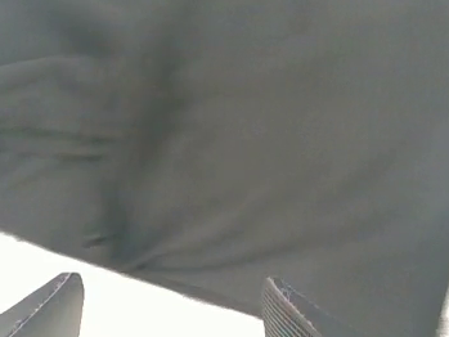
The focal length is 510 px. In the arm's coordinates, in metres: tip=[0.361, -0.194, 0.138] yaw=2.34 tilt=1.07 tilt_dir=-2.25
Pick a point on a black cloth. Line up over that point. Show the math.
Black cloth: at (221, 106)
Where the gripper would land: (223, 300)
Offset right in the picture ≈ 0.001 m
Offset up in the picture ≈ 0.109 m
Picture right, in the arm's axes = (cos(yaw), sin(yaw)) = (cos(2.34), sin(2.34)) = (-0.696, 0.718)
Picture up, in the arm's axes = (-sin(yaw), cos(yaw)) = (-0.718, -0.696)
Move = offset right · picture right + offset up · picture up = 0.001 · (-0.696, 0.718) + 0.109 · (-0.718, -0.696) = (-0.079, -0.075) m
Goal = tip + move = (0.361, -0.194) + (-0.079, -0.075) = (0.282, -0.269) m
Length of the move = √((-0.079)² + (-0.075)²) = 0.109 m
Lined up already (within 0.02 m)? 0.109 ≥ 0.02, so no
